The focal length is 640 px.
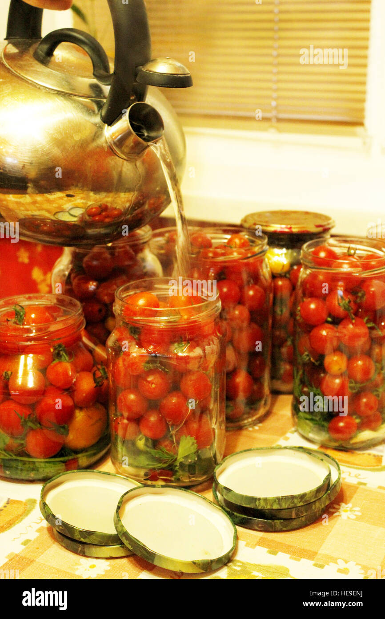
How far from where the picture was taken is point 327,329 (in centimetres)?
78

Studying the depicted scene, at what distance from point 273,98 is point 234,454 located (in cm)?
94

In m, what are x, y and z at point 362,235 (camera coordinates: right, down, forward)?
(0.32, -0.14, 1.21)

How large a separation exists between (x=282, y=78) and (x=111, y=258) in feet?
2.41

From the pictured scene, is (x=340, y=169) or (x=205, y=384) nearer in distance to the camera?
(x=205, y=384)

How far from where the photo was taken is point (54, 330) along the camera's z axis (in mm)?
730

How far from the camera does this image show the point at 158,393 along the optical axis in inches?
27.0

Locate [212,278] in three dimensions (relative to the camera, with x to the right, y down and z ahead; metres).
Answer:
(0.03, -0.04, 0.83)

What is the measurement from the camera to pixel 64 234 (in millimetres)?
763

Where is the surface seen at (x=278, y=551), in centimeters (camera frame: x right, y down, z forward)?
(8, 24, 63)

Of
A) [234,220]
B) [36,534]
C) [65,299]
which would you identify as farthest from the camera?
[234,220]

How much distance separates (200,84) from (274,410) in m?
0.88

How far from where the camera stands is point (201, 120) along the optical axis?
1.53 meters

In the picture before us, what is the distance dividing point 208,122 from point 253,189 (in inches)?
8.6

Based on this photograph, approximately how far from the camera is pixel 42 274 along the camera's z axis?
1117mm

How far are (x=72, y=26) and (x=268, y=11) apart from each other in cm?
47

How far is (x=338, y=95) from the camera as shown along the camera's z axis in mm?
1359

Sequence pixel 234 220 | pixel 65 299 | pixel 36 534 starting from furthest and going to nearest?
pixel 234 220 → pixel 65 299 → pixel 36 534

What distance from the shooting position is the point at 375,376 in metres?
0.79

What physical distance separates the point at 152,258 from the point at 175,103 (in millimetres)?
717

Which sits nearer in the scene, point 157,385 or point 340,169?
point 157,385

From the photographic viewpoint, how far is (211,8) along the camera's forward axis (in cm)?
140

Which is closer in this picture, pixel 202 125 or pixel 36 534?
pixel 36 534
